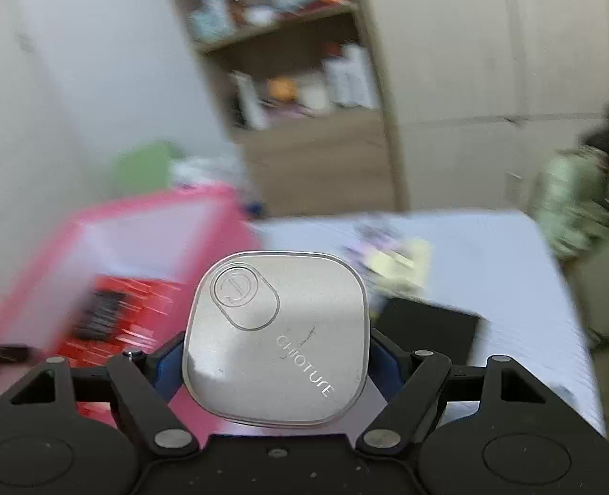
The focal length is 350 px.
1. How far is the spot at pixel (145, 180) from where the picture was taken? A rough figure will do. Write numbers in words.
One thousand five hundred twenty-one millimetres
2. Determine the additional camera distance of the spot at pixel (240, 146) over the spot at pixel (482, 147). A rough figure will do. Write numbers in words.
One hundred fifty-nine millimetres
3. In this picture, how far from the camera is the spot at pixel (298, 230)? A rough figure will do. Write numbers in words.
Three hundred eighty-six millimetres
